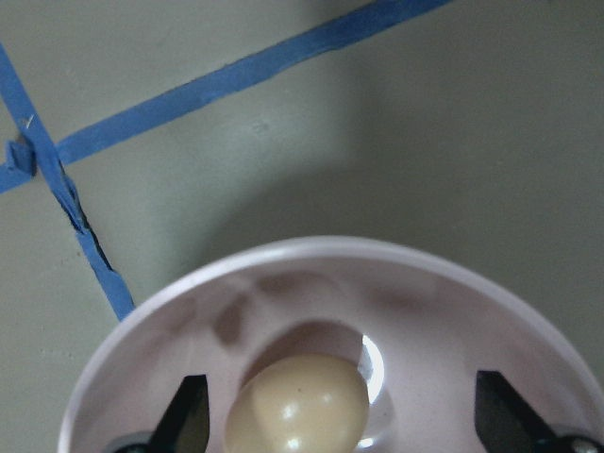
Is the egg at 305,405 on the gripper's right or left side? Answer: left
